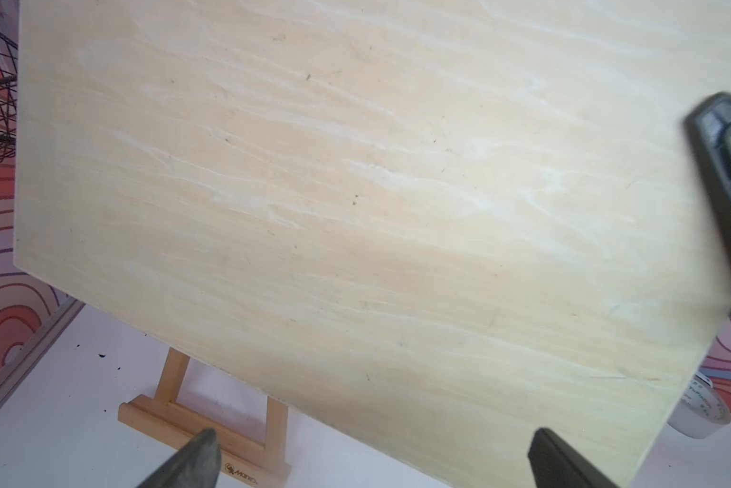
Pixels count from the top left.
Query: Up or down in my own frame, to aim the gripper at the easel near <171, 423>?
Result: Down
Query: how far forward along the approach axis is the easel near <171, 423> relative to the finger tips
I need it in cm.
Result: Approx. 18.6 cm
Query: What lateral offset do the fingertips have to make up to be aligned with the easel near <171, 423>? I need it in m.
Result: 0.231 m left
